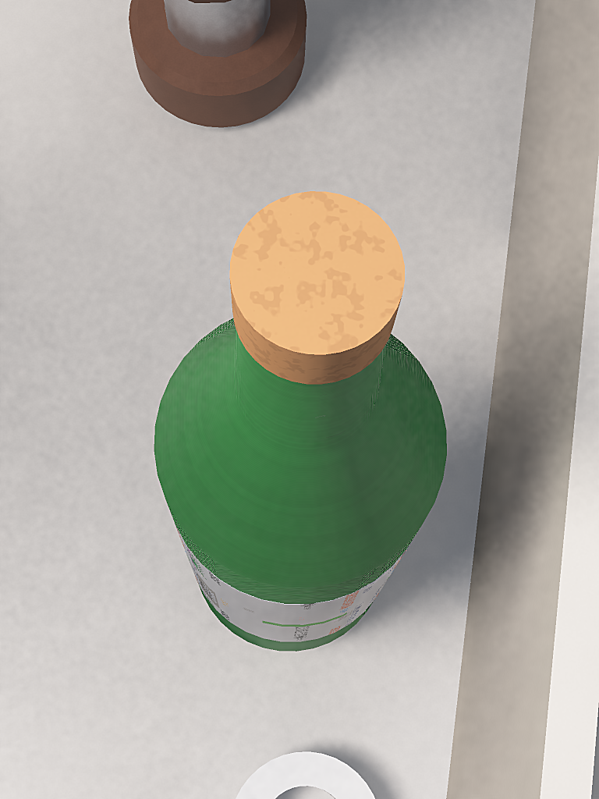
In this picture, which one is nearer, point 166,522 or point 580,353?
point 580,353

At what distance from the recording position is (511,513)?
1.398 ft

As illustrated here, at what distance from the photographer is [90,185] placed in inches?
21.48

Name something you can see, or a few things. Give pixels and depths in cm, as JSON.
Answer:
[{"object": "bottle", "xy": [302, 428], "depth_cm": 25.4}]

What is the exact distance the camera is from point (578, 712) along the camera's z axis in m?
0.32

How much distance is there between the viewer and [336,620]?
41.1cm

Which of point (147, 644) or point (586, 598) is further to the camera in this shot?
point (147, 644)

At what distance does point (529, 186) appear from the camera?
19.76 inches

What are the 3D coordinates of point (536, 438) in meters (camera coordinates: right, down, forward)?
(0.076, 0.013, 0.398)

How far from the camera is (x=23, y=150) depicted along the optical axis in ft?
1.80

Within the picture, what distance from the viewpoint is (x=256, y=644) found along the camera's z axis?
1.594 feet

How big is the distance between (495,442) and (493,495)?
25 mm

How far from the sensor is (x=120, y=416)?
51.7cm

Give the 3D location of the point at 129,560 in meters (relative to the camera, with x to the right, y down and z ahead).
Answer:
(-0.068, 0.064, 0.500)

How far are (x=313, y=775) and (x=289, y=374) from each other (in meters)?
0.28

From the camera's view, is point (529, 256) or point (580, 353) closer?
point (580, 353)

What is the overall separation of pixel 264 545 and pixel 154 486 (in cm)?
21.4

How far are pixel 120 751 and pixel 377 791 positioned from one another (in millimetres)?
100
